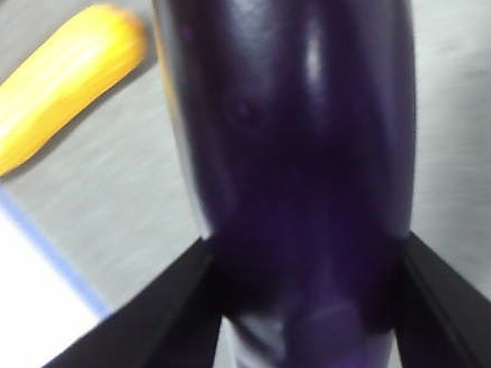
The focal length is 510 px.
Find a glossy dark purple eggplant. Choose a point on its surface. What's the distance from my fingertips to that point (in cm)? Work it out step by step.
Where the fingertips would meet: at (309, 240), depth ≈ 12.3 cm
Glossy dark purple eggplant: at (284, 75), depth ≈ 7.1 cm
Forward = object depth − fingertip depth = 7.1 − 12.3 = -5.2 cm
Right of the fingertips ≈ -0.4 cm
Down from the fingertips ≈ -3.6 cm
Total distance = √(forward² + right² + down²) = √((-5.2)² + (-0.4)² + (-3.6)²) = 6.3 cm
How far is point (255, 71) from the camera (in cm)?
7.2
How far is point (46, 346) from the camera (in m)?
0.292
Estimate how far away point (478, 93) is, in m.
0.321
